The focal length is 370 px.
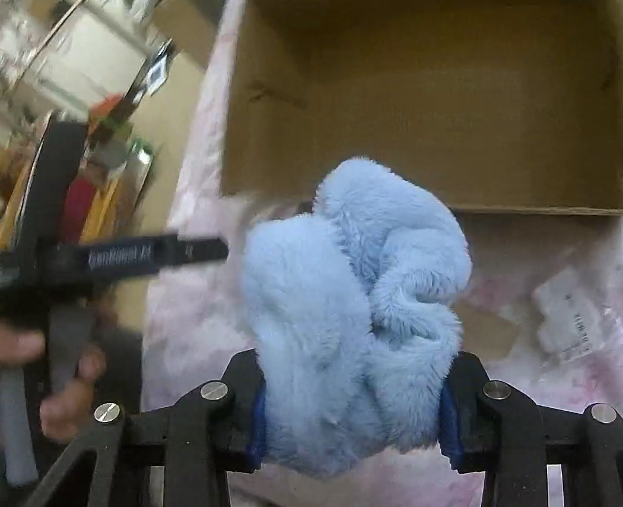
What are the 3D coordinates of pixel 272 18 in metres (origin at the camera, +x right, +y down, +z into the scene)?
(-0.041, -0.208, 0.278)

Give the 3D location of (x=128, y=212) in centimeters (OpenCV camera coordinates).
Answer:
(-84.7, -17.3, 152.4)

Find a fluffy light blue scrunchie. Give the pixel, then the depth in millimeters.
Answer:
[361, 317], 89 millimeters

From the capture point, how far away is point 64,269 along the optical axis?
0.489 ft

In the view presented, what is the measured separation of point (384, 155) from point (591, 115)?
0.171 meters

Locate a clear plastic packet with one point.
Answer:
(579,317)

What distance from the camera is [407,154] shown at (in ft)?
0.910

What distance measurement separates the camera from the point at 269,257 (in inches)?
3.69

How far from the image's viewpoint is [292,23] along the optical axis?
0.298 m

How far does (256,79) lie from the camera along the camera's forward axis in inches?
10.94

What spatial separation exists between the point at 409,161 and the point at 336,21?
156 millimetres

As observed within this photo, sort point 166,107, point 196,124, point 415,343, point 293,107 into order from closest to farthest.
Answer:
1. point 415,343
2. point 293,107
3. point 196,124
4. point 166,107

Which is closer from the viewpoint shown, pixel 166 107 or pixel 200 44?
pixel 200 44

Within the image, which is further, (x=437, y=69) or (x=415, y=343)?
(x=437, y=69)

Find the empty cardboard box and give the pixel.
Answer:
[437, 79]

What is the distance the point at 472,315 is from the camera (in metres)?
0.210

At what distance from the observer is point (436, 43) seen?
257 mm

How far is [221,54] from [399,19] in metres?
0.327

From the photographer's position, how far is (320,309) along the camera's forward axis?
3.41 inches

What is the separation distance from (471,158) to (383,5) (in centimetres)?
15.5
